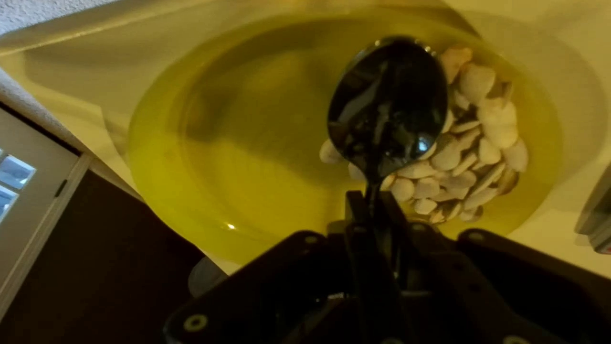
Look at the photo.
From the viewpoint of the camera, is the shallow yellow dish at (236, 184) to the right or left of the spoon at (389, 102)?
Answer:
left
Is the spoon at (389, 102) wider than a width of 30mm? (yes/no)
Answer:
Yes.
Image-space vertical direction needed to move the shallow yellow dish at (236, 184) onto the spoon at (389, 102): up or down?
Answer:
up
Seen from the camera, does the spoon at (389, 102) appear farther or closer than the shallow yellow dish at (236, 184)?
Answer:
closer
